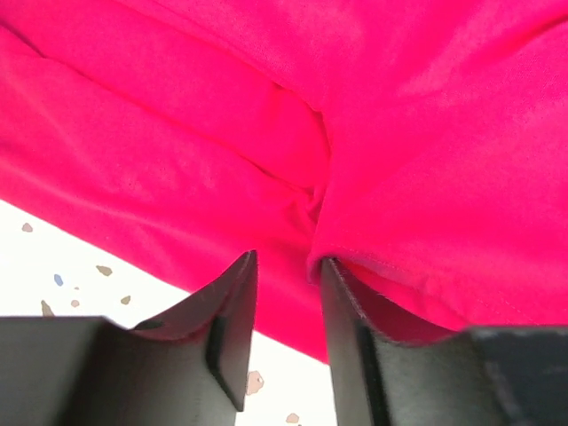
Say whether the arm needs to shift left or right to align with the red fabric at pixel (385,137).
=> right
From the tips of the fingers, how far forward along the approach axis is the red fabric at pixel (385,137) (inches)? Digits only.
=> 2.0
